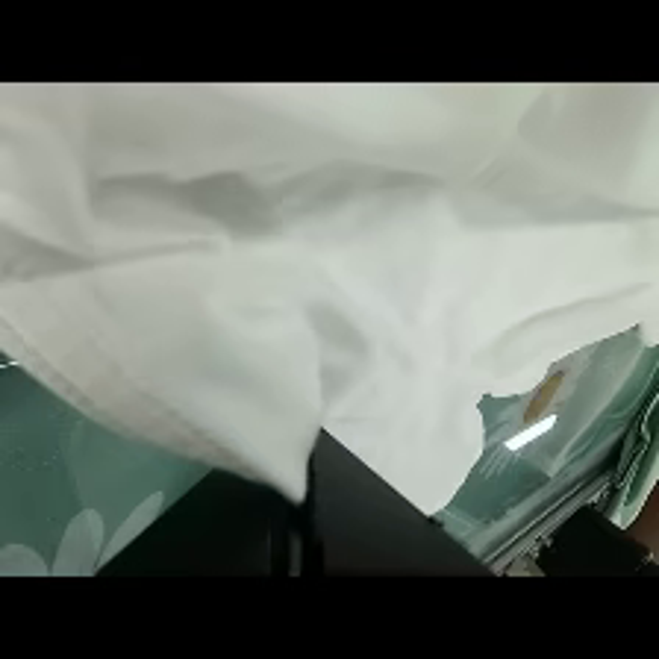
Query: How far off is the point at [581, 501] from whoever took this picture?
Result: 68.0 centimeters
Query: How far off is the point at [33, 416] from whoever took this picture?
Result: 15.4 centimeters
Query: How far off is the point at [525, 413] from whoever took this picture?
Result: 40.6 centimeters
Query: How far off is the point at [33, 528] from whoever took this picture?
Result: 17.0 centimeters
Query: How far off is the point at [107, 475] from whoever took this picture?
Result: 18.1 centimeters
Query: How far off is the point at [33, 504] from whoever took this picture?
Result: 16.7 centimeters
